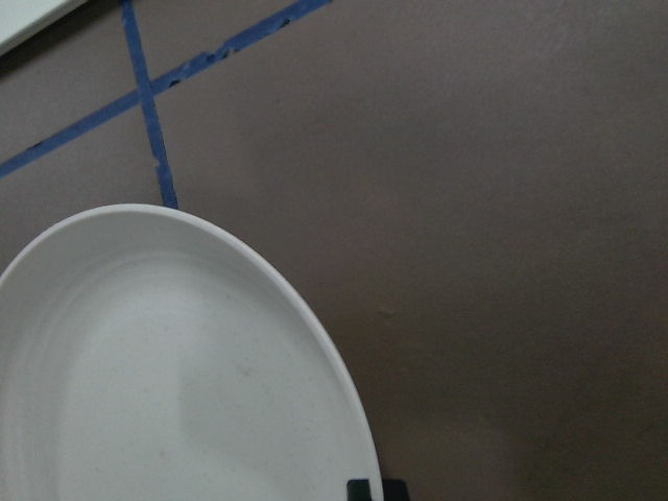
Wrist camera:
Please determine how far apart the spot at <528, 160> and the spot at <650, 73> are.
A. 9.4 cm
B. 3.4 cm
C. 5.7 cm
C
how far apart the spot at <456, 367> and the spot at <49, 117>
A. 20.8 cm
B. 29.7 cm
B
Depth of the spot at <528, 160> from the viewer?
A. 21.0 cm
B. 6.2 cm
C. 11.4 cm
A
